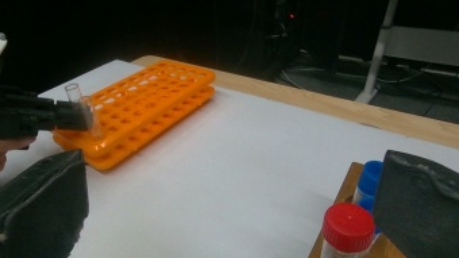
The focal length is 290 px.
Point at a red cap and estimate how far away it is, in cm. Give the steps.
Location: (347, 228)
Edges: (343, 251), (353, 204)
Size in pixels = √((353 − 343)² + (251 − 204)²) = 48 px
True size ≈ 2.2 cm
Distance from the camera = focal length × true size / size in pixels = 290 × 2.2 / 48 = 13.3 cm
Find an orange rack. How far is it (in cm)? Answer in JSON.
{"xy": [139, 107], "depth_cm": 40.3}
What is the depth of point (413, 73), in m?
1.759
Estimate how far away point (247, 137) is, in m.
0.406
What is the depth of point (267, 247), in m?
0.268
